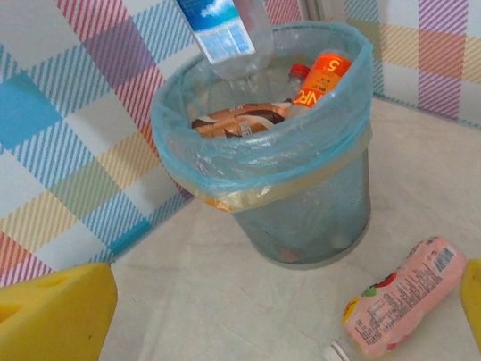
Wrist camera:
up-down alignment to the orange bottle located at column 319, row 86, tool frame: Down: 4.0 centimetres
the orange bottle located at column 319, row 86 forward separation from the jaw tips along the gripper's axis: 31.7 centimetres
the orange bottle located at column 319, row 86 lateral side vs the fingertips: Right
